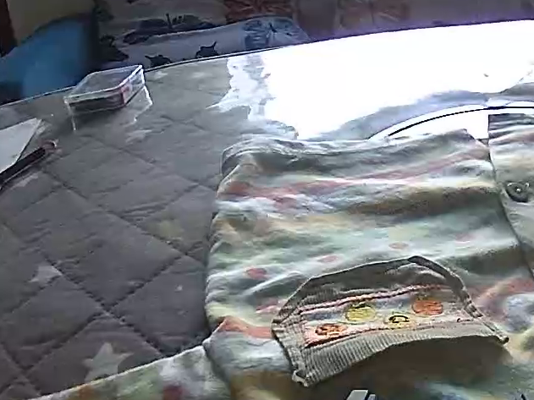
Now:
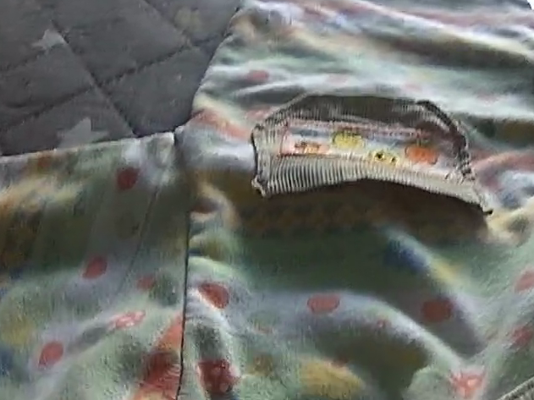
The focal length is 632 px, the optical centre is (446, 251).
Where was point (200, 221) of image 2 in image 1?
out of view
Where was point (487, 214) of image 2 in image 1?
[505, 342]
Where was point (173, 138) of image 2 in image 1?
[203, 350]
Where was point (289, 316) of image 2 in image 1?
out of view
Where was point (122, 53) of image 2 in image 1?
[120, 275]
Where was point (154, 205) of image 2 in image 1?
out of view
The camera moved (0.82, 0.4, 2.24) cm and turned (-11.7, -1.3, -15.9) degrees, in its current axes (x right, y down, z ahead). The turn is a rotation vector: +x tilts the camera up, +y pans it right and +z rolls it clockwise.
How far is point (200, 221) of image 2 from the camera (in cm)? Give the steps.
Match in image 1: out of view, so can't triangulate
Depth ≈ 19.0 cm
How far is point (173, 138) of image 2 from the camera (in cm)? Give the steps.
Match in image 1: (203, 350)
Lens distortion: too large to triangulate
Depth ≈ 21.1 cm
